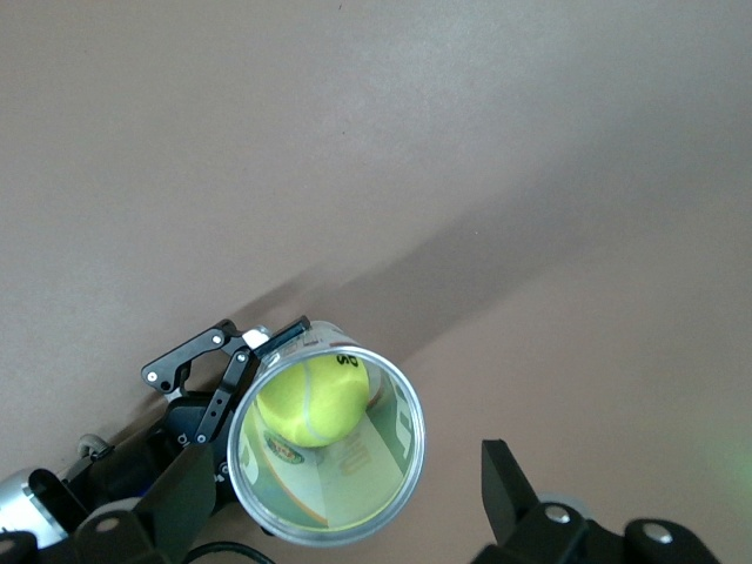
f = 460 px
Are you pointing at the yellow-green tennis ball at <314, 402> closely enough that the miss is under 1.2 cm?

No

